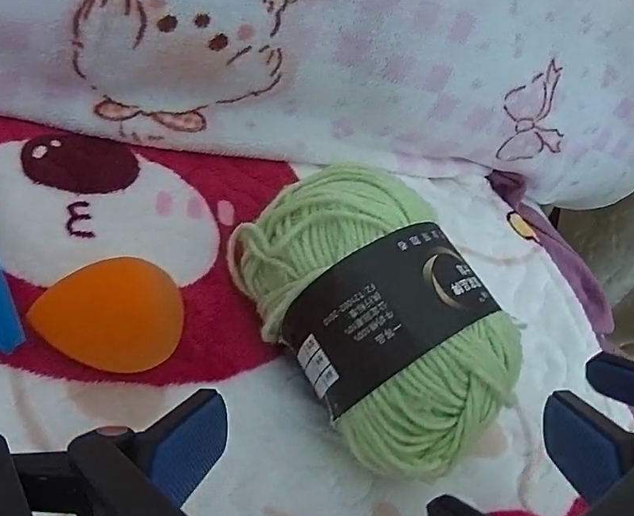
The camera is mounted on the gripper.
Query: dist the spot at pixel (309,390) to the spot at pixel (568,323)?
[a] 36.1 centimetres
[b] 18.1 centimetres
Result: [b]
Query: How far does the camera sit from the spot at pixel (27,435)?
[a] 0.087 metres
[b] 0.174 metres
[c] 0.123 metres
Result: [b]
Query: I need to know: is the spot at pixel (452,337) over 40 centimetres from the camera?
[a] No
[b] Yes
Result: [a]
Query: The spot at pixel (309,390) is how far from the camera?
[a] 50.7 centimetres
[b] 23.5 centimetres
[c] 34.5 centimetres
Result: [b]
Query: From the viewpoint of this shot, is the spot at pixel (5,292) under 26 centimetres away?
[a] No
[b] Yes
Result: [b]
